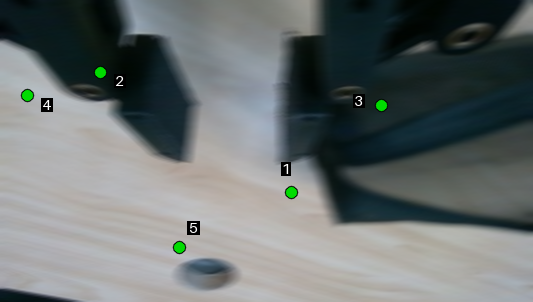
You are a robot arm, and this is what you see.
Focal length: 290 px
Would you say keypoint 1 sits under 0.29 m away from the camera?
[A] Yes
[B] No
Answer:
[A] Yes
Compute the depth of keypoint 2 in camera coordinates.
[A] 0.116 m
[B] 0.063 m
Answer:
[B] 0.063 m
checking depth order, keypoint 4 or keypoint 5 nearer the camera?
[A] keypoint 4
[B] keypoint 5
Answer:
[A] keypoint 4
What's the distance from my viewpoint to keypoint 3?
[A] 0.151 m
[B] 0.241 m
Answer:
[A] 0.151 m
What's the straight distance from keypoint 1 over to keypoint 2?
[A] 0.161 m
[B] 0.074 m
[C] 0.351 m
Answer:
[A] 0.161 m
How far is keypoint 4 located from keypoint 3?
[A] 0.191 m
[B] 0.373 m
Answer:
[A] 0.191 m
